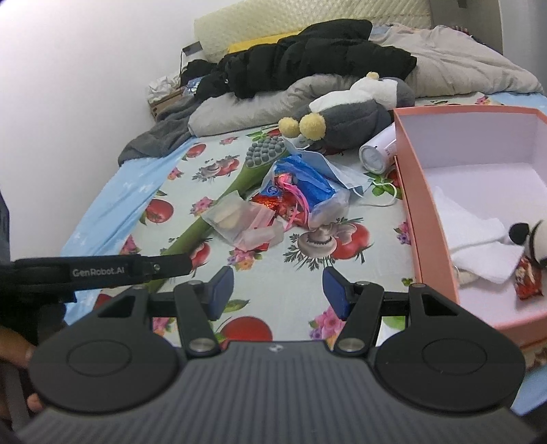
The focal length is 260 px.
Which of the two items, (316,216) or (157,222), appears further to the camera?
(157,222)

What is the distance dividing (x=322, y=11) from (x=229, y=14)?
701 millimetres

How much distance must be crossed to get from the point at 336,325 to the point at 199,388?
244mm

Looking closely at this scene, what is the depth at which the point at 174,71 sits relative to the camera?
69.23 inches

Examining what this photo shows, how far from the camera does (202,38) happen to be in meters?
1.647

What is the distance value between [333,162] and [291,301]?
0.295 meters

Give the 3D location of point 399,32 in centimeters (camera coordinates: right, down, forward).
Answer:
(54.6, -80.5, 82.9)

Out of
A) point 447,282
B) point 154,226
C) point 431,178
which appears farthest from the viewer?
point 154,226

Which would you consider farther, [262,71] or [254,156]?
[262,71]

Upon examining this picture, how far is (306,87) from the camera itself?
628 millimetres

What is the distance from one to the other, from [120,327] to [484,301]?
326 millimetres

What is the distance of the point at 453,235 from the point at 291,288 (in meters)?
0.223

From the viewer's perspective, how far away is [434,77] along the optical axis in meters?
0.537

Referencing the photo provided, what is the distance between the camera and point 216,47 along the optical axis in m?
1.679

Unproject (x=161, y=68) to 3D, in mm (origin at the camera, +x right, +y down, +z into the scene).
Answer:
(-957, -1189, 1699)

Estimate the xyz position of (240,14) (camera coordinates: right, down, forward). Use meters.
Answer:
(-0.275, -1.499, 1.473)

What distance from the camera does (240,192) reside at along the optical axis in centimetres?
48.2

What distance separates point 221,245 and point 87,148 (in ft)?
4.539

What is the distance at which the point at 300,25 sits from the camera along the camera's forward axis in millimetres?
1505

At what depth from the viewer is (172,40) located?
1.651 metres

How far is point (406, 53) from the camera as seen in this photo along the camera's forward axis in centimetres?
50.7

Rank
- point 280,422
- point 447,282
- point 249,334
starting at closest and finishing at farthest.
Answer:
1. point 280,422
2. point 447,282
3. point 249,334

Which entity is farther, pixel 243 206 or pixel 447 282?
pixel 243 206
